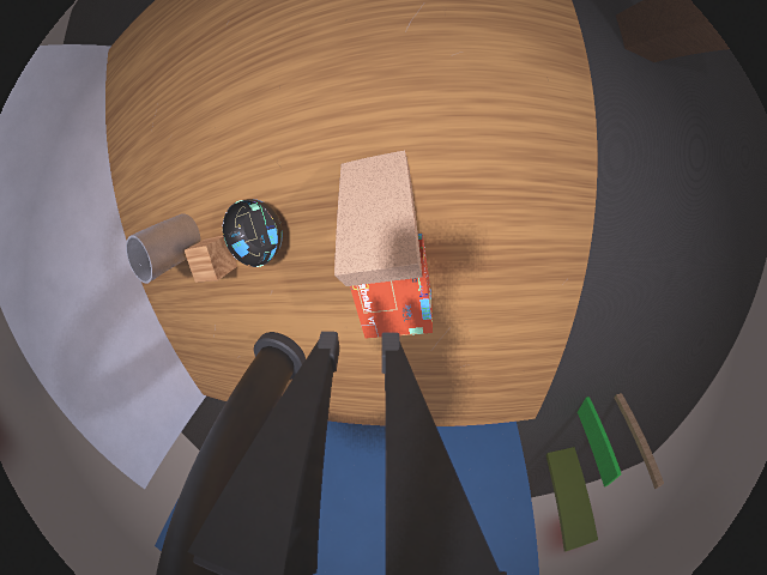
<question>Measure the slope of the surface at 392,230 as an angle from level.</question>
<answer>46 deg</answer>
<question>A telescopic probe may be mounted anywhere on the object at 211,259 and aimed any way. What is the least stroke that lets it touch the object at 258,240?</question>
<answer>0.8 inches</answer>
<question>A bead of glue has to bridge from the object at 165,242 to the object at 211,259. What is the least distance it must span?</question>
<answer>0.5 inches</answer>
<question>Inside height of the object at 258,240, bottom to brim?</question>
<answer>1.1 inches</answer>
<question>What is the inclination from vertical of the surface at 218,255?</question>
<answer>0 deg</answer>
